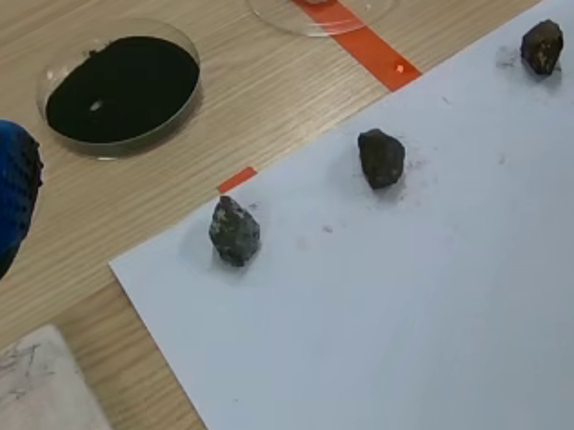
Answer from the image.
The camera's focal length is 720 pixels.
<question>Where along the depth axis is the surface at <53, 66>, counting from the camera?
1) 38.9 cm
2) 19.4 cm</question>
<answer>1</answer>
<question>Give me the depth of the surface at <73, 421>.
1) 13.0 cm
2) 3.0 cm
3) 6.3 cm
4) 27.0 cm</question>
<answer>4</answer>
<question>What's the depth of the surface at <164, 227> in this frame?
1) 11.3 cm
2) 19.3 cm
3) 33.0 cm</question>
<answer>3</answer>
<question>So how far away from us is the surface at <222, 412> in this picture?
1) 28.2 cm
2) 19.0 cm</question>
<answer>1</answer>
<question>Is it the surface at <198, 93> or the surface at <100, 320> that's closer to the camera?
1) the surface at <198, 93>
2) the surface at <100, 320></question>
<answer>2</answer>
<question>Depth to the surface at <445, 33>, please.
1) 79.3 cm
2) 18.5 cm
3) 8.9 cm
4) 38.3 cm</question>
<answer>4</answer>
